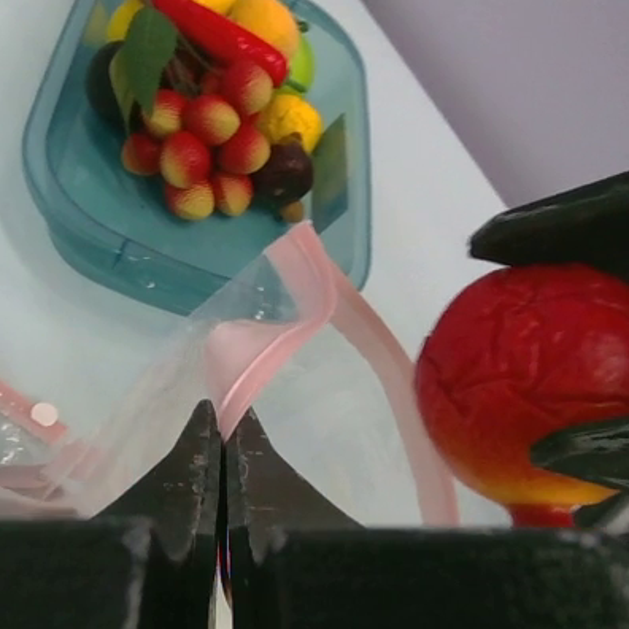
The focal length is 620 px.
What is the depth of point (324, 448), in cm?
45.3
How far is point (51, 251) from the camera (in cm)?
43.0
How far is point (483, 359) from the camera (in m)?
0.15
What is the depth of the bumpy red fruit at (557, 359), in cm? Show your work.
Actual span ≈ 6.3 cm
Edges: (465, 483), (616, 280)
Span in the image = √((616 − 465)² + (483 − 280)²) = 253 px
Distance from the camera = focal length × actual span / span in the image = 620 × 6.3 / 253 = 15.4 cm
